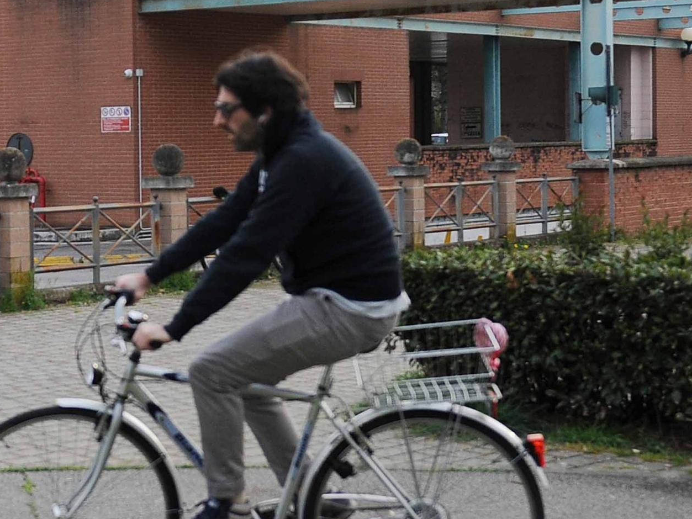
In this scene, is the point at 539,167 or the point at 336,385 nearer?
the point at 336,385

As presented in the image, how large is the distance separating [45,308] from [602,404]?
794cm

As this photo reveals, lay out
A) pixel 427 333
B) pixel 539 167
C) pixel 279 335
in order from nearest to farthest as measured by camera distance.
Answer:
pixel 279 335
pixel 427 333
pixel 539 167

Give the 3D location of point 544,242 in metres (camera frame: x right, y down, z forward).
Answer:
(2.63, -0.23, 21.42)

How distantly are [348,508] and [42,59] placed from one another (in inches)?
861

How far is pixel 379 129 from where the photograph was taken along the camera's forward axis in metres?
28.9

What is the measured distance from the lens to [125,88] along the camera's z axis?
2486 cm

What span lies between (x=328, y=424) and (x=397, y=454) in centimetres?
23

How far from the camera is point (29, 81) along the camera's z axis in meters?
26.0

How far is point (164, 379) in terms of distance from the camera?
498cm

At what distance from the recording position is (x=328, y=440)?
16.0 ft

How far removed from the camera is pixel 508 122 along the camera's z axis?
41.7m

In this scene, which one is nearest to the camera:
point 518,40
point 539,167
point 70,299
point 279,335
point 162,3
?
point 279,335

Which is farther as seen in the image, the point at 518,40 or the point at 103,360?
the point at 518,40

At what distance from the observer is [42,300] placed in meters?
14.9

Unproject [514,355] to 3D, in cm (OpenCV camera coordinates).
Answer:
(86, 49, 823)

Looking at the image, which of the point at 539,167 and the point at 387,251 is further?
the point at 539,167

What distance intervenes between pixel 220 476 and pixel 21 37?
22272 millimetres

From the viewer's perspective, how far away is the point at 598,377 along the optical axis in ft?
26.1

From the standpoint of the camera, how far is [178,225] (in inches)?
678

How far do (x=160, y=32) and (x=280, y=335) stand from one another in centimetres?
2088

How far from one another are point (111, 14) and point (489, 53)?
36.0ft

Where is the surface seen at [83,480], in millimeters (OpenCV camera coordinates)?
(-826, 696, 4964)
